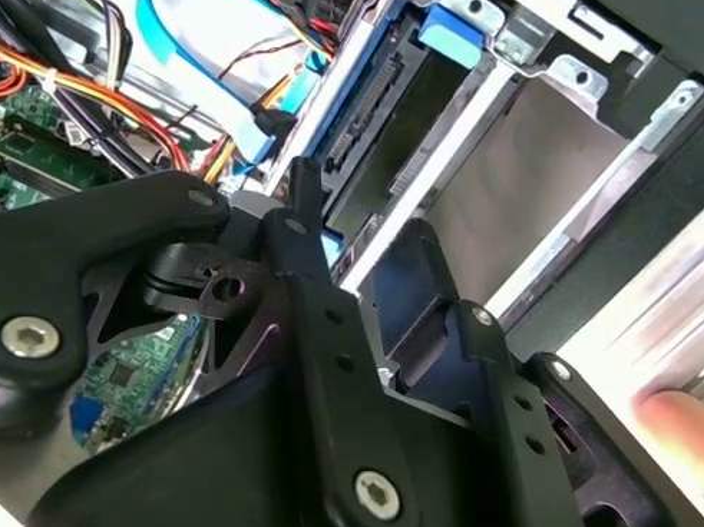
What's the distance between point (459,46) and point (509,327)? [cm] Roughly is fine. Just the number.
9
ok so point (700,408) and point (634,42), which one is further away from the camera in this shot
point (700,408)
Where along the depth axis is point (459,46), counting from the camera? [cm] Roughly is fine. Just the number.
15
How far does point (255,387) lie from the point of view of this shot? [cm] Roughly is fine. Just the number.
8
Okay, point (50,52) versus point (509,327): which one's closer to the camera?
point (509,327)
